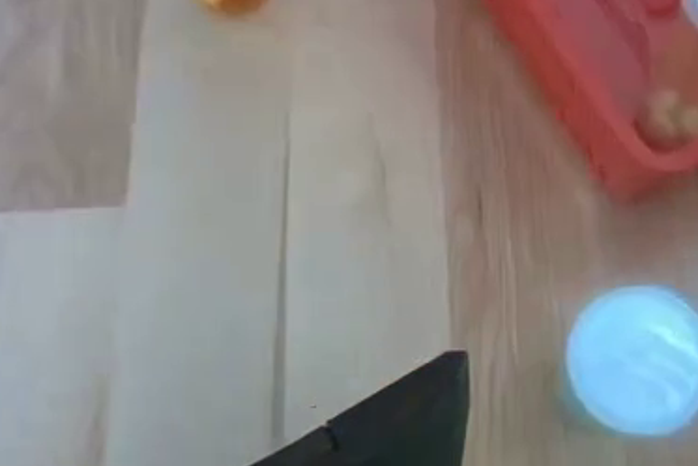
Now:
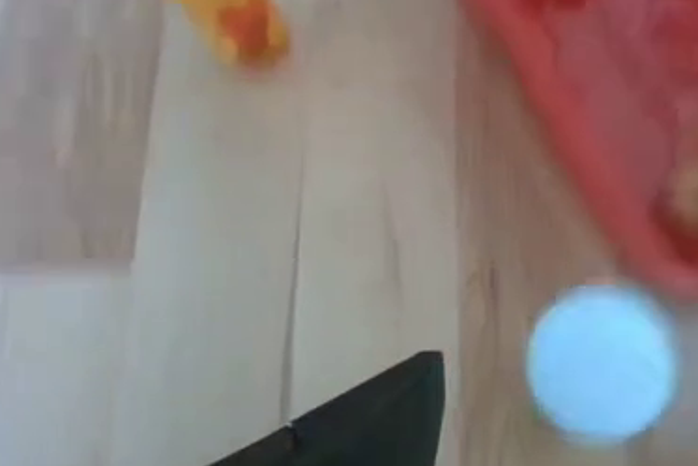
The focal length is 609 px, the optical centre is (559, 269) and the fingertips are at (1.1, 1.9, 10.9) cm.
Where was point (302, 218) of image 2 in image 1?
[290, 153]
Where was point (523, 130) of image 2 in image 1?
[502, 61]
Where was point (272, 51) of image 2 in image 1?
out of view
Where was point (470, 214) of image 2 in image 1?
[454, 144]
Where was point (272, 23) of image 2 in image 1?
out of view
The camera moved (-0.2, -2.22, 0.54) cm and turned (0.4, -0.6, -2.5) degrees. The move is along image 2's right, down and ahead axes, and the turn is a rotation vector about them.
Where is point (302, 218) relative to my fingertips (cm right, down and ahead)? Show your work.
Match in image 1: (290, 153)
Lens distortion: small
Corrected for the turn = (290, 153) rotated by (-0.4, 0.6, 2.5) degrees = (303, 147)
Disparity in y = 147 - 218 = -71 px
Pixels from centre = 147 - 269 = -122 px
Depth = (focal length * move down - pixels from centre * move ahead) / disparity = (609 * (-2.22) - (-122) * 0.54) / (-71) = (-1351.98 - (-65.88)) / (-71) = -1286.1 / (-71) = 18.1 cm
Right of the camera = (x - centre x) * depth / focal length = (302 - 559) * 18.1 / 609 = -7.6 cm
Down from the camera = (y - centre y) * depth / focal length = (218 - 269) * 18.1 / 609 = -1.5 cm
Offset = (right, down, depth) - fingertips = (-7.6, -1.5, 18.1) - (1.1, 1.9, 10.9) = (-8.7, -3.4, 7.2) cm
Would the fingertips close on that exact spot? no
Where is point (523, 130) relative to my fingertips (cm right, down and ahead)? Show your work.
Match in image 1: (502, 61)
Lens distortion: small
Corrected for the turn = (502, 61) rotated by (-0.4, 0.6, 2.5) degrees = (518, 64)
Disparity in y = 64 - 130 = -66 px
Pixels from centre = 64 - 269 = -205 px
Depth = (focal length * move down - pixels from centre * move ahead) / disparity = (609 * (-2.22) - (-205) * 0.54) / (-66) = (-1351.98 - (-110.7)) / (-66) = -1241.28 / (-66) = 18.8 cm
Right of the camera = (x - centre x) * depth / focal length = (523 - 559) * 18.8 / 609 = -1.1 cm
Down from the camera = (y - centre y) * depth / focal length = (130 - 269) * 18.8 / 609 = -4.3 cm
Offset = (right, down, depth) - fingertips = (-1.1, -4.3, 18.8) - (1.1, 1.9, 10.9) = (-2.2, -6.2, 7.9) cm
Would the fingertips close on that exact spot? no
